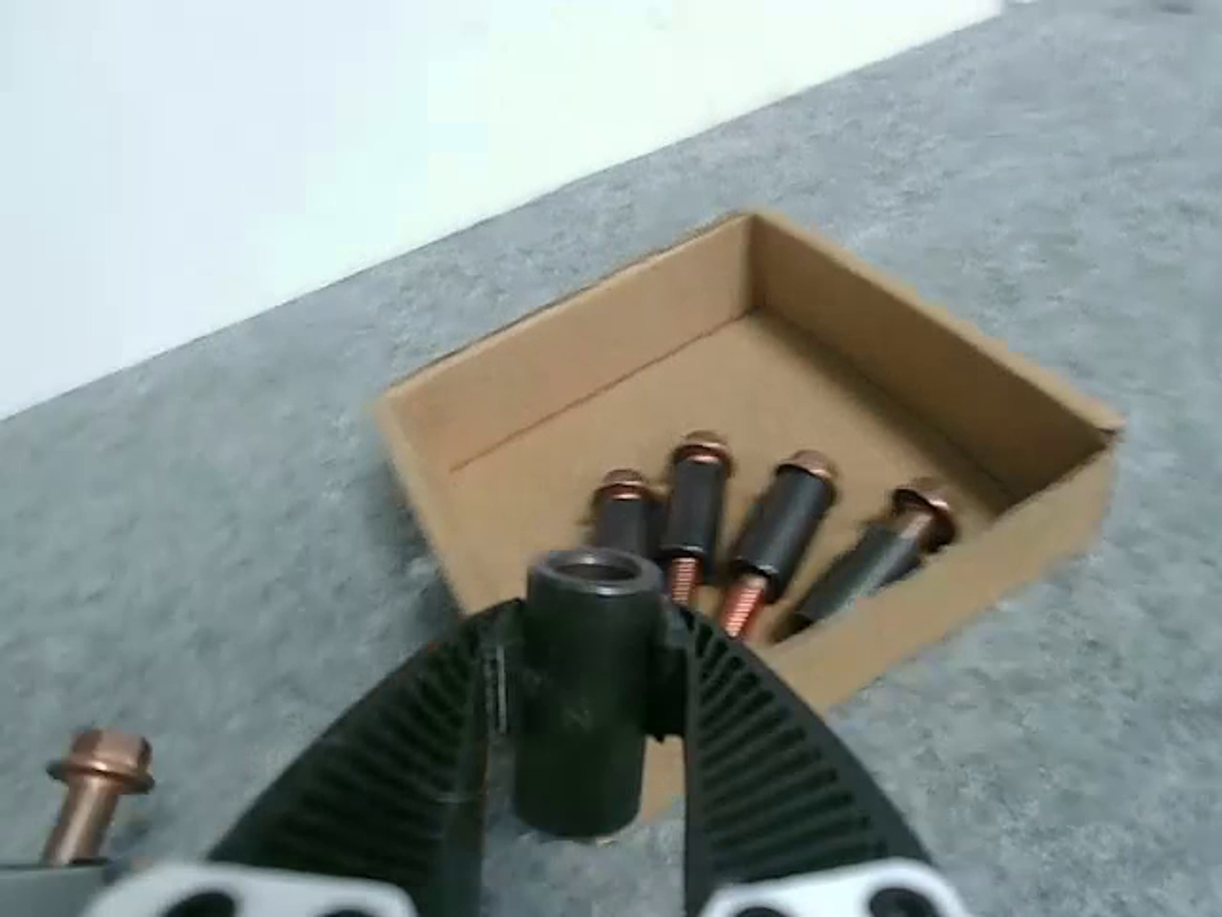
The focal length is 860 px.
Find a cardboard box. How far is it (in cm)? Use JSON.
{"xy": [753, 333], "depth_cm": 31.5}
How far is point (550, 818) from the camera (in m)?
0.122
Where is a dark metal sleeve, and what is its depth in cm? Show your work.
Position in the image: (592, 612)
Opposite edges: (566, 836), (598, 551)
Size in pixels = sqrt((598 - 566)**2 + (836 - 551)**2) = 287 px
Actual size ~ 4.0 cm
Depth = focal length * actual size / size in pixels = 860 * 4.0 / 287 = 12.0 cm
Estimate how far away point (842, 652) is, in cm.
19.4
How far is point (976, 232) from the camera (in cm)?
33.4
